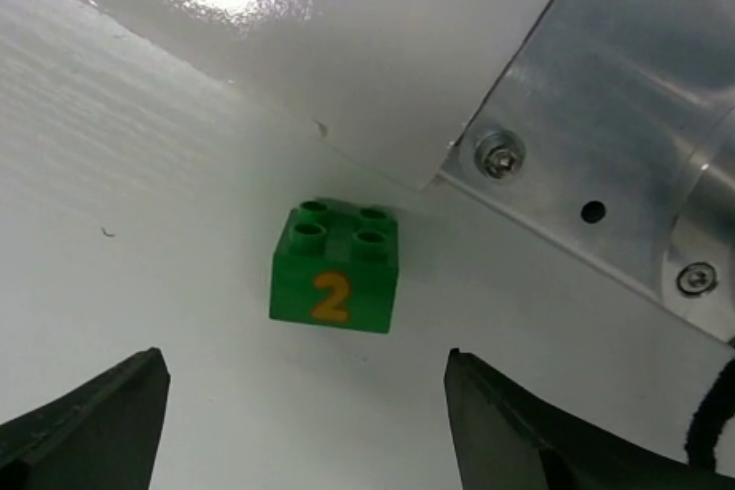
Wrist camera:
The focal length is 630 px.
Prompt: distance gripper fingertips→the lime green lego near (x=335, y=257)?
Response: 1.1 inches

